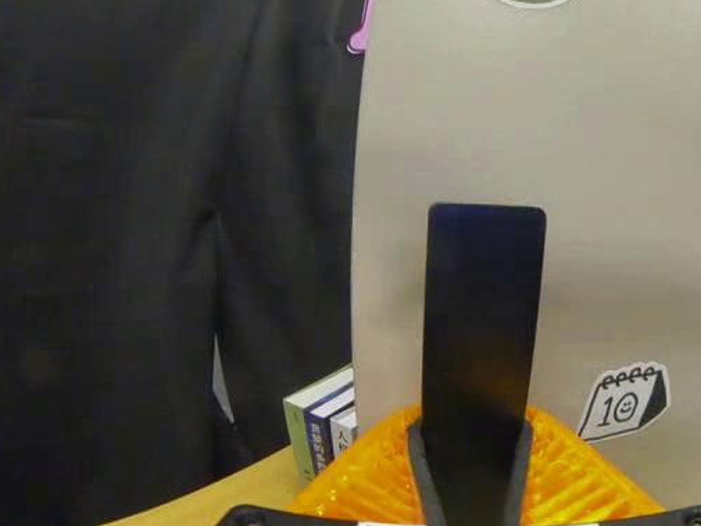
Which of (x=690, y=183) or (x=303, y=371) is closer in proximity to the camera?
(x=690, y=183)

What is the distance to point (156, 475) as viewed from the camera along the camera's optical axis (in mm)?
940

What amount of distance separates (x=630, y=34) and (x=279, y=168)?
2.751ft

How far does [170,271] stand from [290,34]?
0.650 m

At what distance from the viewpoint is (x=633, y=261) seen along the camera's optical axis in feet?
0.509

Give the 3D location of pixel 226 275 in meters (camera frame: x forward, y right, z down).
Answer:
(1.044, -0.293, 0.037)

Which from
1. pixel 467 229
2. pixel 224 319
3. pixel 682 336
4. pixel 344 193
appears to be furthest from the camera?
pixel 224 319

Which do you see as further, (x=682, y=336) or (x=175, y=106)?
(x=175, y=106)

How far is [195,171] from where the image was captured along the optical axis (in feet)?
3.207

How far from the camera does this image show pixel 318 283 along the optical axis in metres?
0.888

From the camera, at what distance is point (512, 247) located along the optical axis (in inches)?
4.91

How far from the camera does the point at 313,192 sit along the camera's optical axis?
87.5 centimetres

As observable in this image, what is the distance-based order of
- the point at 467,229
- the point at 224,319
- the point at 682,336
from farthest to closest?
the point at 224,319 → the point at 682,336 → the point at 467,229

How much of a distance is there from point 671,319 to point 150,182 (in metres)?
0.970

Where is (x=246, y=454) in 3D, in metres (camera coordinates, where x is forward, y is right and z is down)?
(1.113, -0.315, 0.583)

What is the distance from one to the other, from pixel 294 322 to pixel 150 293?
336mm

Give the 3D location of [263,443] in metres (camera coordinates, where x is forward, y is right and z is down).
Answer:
(1.078, -0.253, 0.523)

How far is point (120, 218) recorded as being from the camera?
87.2cm

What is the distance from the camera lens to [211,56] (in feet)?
3.050

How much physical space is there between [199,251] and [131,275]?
0.181 m

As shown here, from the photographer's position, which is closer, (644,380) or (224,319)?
(644,380)

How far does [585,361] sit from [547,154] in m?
0.098

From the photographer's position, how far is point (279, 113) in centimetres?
91.5
